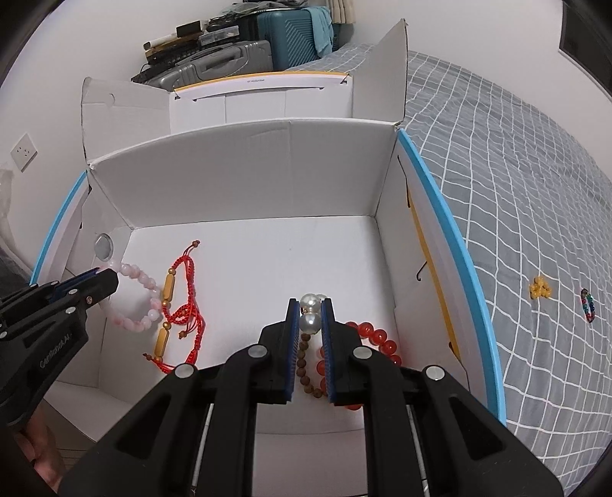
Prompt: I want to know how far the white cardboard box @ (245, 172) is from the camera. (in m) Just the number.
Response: 0.211

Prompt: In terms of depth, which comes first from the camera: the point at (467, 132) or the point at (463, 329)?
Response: point at (463, 329)

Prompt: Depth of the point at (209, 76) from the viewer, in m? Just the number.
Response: 0.495

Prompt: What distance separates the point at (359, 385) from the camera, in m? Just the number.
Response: 0.065

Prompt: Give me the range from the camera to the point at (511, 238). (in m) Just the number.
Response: 0.251

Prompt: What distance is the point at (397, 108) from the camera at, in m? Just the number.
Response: 0.173

